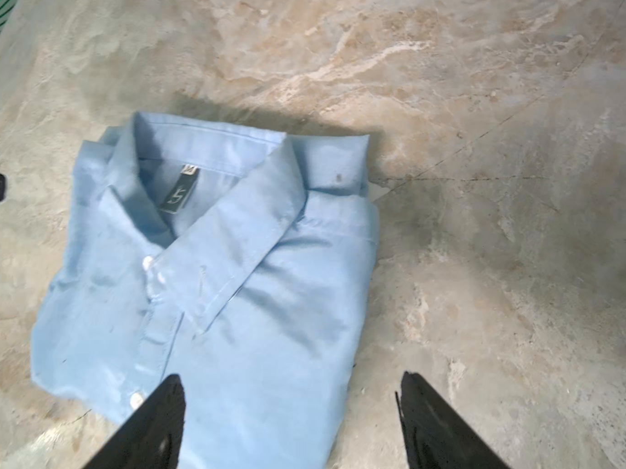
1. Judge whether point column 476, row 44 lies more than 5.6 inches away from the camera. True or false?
true
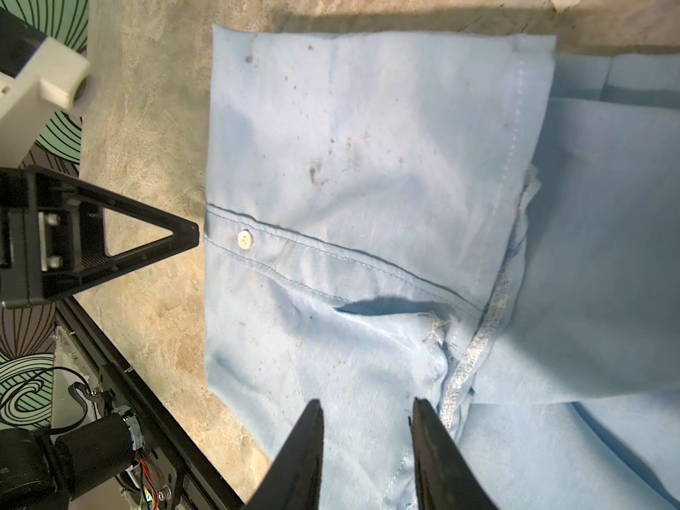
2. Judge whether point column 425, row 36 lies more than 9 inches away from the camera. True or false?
false
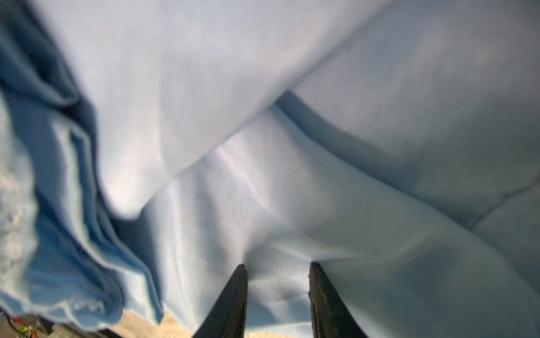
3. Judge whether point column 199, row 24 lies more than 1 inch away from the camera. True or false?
true
